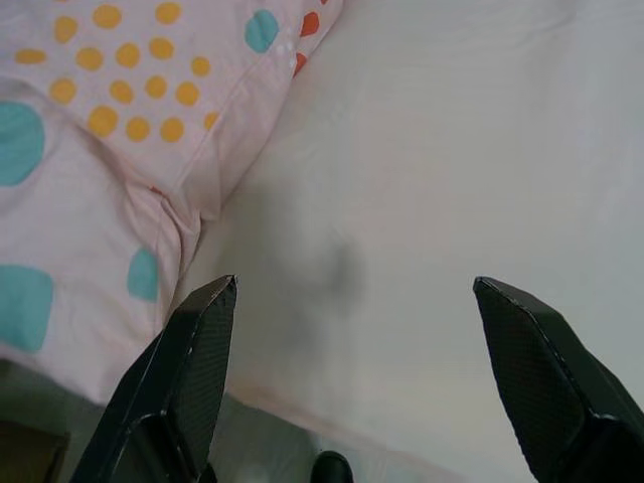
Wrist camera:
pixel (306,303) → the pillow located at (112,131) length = 15 centimetres
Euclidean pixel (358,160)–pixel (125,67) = 16 centimetres
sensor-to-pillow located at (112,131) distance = 22 centimetres
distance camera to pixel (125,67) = 22 centimetres
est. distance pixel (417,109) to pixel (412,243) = 10 centimetres
